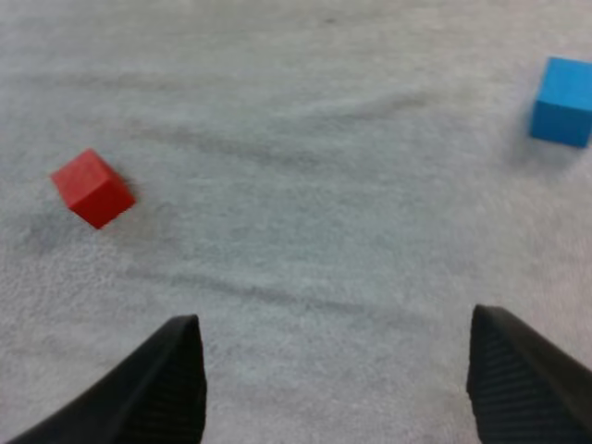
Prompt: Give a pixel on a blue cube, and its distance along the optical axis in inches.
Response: (564, 114), 14.7 inches

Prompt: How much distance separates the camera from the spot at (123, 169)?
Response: 19.0 inches

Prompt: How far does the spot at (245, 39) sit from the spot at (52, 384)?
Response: 13.0 inches

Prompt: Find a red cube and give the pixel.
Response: (92, 189)

